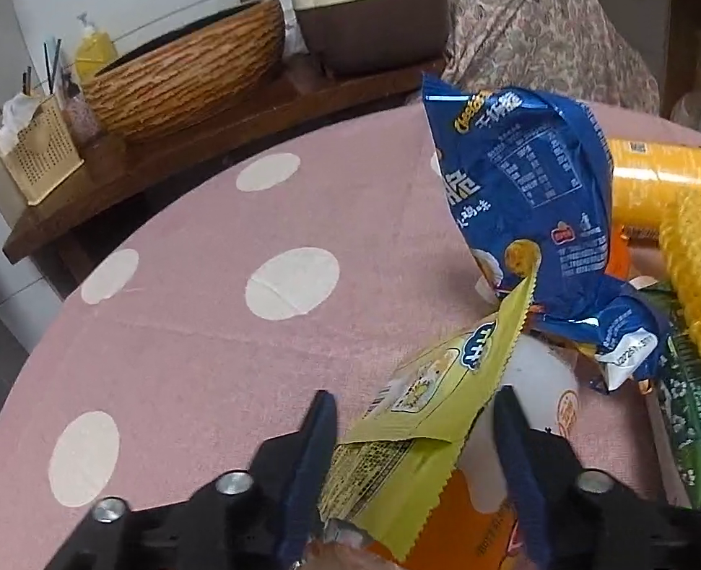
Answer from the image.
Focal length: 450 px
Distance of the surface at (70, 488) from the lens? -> The distance between the camera and the surface at (70, 488) comes out to 0.223 m.
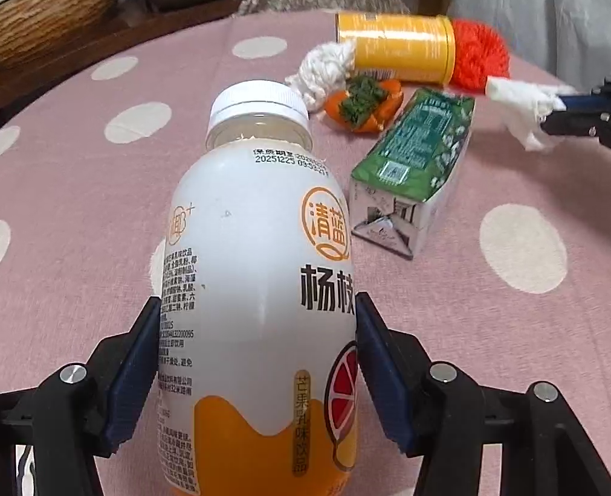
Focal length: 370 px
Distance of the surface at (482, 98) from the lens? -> The distance between the camera and the surface at (482, 98) comes out to 0.319 m.
